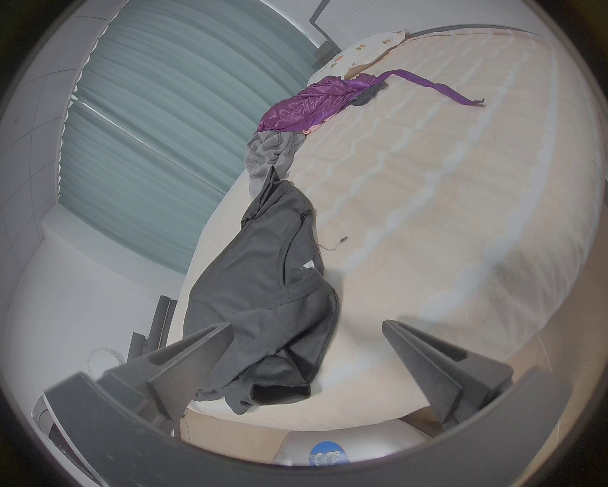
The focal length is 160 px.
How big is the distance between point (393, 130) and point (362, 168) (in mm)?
79

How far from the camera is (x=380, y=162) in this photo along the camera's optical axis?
17.8 centimetres

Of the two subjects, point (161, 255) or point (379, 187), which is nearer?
point (379, 187)

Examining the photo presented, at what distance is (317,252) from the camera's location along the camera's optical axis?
18.4cm

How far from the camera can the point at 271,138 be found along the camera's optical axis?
0.395 m

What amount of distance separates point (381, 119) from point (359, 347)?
31.4cm

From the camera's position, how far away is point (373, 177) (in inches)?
6.94

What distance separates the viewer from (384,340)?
98 millimetres

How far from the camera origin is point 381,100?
24.4 cm

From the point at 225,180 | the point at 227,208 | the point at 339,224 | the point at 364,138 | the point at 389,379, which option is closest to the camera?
the point at 389,379

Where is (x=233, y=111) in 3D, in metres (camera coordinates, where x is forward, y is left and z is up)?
(1.157, 0.635, 1.187)

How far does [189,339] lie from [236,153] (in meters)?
1.754

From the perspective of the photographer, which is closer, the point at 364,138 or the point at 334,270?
the point at 334,270

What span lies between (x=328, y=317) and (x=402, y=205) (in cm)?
12.0

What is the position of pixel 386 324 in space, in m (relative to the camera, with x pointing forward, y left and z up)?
(0.083, -0.048, -0.047)

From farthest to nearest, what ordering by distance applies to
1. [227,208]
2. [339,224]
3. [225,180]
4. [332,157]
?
[225,180]
[227,208]
[332,157]
[339,224]

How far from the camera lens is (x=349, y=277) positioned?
5.68 inches

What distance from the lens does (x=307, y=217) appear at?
8.97 inches

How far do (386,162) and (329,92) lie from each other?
14.14 inches

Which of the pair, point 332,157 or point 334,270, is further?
point 332,157

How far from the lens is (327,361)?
0.119m

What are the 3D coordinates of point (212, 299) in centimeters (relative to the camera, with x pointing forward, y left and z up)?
(36.5, 22.8, -13.8)

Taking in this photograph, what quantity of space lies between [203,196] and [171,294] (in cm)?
168.5
